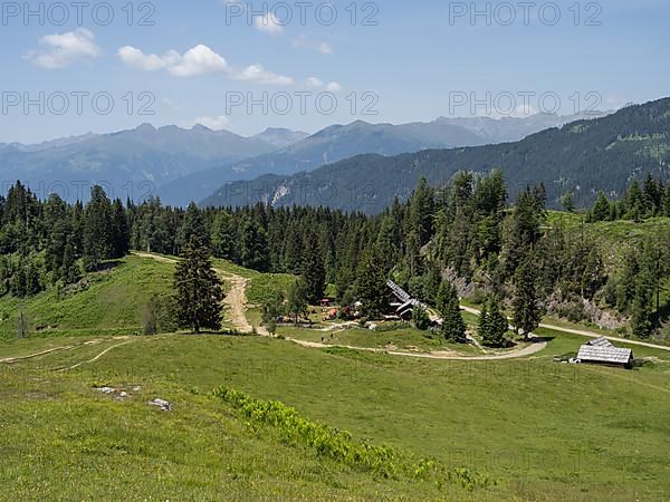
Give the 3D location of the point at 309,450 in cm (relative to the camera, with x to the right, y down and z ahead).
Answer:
(-117, 925, 2772)

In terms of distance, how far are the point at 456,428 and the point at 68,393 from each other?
25.1 meters

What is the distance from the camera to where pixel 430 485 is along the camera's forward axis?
86.9 ft

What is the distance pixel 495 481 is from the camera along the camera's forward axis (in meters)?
30.2

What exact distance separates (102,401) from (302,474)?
506 inches

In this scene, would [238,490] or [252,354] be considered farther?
[252,354]

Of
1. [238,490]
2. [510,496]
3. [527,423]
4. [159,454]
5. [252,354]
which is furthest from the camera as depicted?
[252,354]

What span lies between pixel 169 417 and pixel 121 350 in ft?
85.3

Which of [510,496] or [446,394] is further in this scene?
[446,394]

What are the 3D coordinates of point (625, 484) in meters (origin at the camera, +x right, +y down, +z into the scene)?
(16.10, 12.95, 33.06)

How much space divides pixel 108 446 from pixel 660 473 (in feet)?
103

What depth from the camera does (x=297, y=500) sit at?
61.6 ft

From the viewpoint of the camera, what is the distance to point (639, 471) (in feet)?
118

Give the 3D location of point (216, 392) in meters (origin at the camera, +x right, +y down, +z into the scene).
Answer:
(-7.32, 8.70, 36.78)

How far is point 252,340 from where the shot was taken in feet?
200

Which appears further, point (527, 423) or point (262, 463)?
point (527, 423)

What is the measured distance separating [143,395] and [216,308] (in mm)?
39352

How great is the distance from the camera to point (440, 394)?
1997 inches

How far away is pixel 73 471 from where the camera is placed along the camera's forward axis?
19.2 metres

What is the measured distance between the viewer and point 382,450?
1169 inches

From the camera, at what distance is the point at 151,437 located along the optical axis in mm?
24641

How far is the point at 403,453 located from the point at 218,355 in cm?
2572

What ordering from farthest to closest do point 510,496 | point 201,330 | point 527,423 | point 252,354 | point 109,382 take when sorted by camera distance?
point 201,330 → point 252,354 → point 527,423 → point 109,382 → point 510,496
